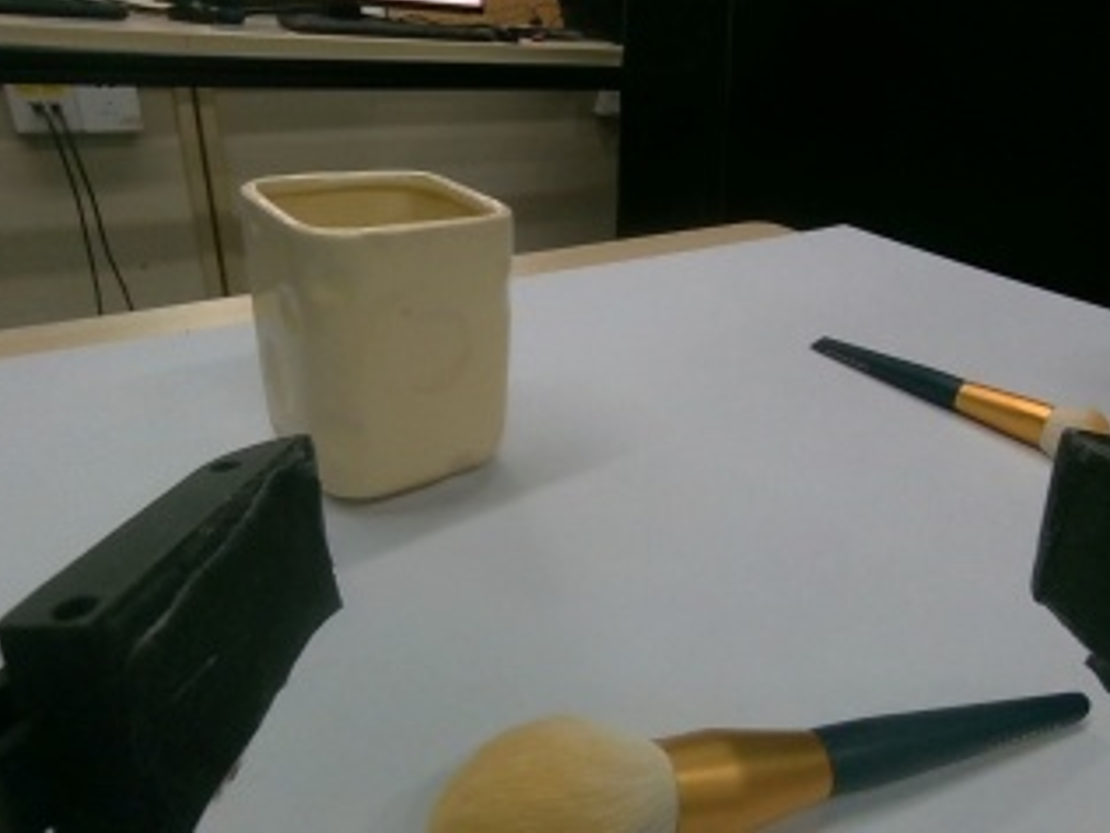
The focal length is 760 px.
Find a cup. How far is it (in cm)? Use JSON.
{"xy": [376, 246], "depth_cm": 24.5}
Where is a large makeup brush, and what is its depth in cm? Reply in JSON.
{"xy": [562, 775], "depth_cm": 16.0}
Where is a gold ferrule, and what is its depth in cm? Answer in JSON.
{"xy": [751, 775], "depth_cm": 18.0}
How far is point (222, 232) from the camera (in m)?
1.394
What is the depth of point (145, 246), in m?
1.313
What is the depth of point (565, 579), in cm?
26.7
